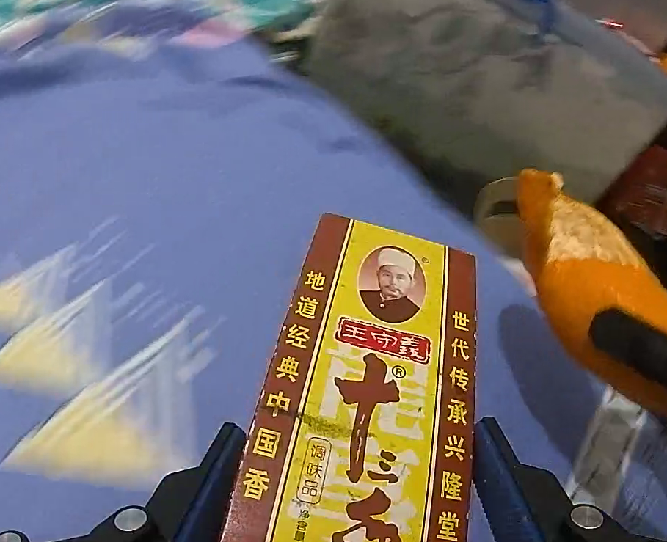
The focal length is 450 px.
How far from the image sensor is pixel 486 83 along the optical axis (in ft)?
1.41

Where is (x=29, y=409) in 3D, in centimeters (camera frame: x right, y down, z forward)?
(-12.9, 5.3, 15.1)

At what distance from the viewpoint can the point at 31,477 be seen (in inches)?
5.23

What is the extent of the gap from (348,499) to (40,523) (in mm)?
125

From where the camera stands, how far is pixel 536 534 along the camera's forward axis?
6.5 cm

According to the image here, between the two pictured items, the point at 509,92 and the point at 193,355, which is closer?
the point at 193,355

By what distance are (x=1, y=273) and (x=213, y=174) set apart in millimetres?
144

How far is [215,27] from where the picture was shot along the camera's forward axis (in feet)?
1.40

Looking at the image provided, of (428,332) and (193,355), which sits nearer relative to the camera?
(428,332)

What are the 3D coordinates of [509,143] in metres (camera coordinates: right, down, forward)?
(0.189, -0.144, 0.454)

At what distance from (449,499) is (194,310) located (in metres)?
0.15

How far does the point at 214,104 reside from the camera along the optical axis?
0.34 metres

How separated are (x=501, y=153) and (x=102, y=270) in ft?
1.37

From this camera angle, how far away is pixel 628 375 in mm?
146

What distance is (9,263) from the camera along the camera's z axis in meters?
0.20

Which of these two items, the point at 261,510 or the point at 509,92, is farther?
the point at 509,92

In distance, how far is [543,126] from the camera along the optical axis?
16.58 inches

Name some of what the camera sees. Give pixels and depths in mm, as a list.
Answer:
- box [358, 403]: 111 mm
- bed [42, 182]: 242 mm
